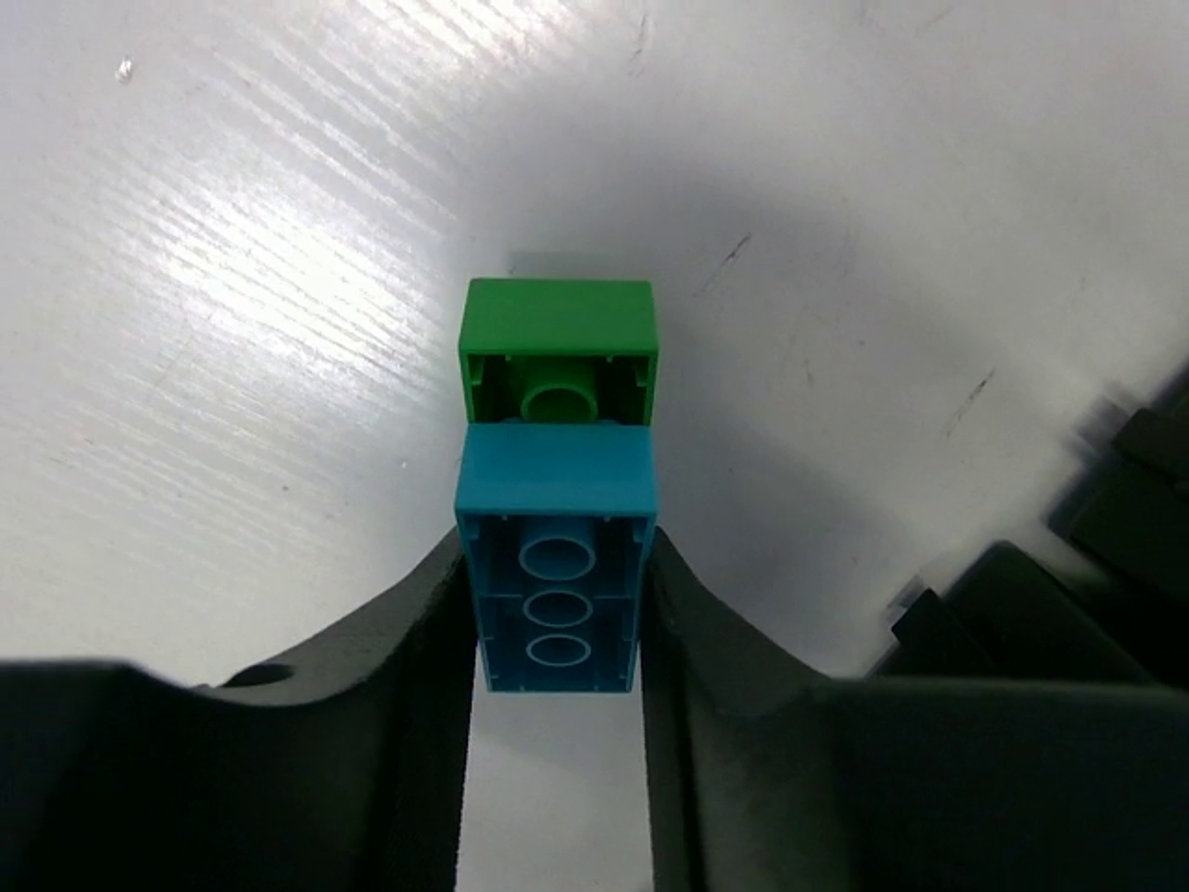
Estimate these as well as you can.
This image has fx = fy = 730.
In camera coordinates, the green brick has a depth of 0.110 m.
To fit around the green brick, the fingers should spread 0.030 m.
